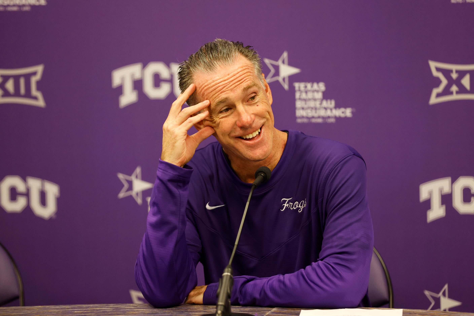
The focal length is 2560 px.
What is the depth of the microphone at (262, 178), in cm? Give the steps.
Edge pixels: (258, 168), (258, 186)
Real size parallel to the image plane ≈ 4.6 cm
Size in pixels = 186 − 168 = 18 px
Distance from the camera = focal length × real size / size in pixels = 2560 × 4.6 / 18 = 654.2 cm
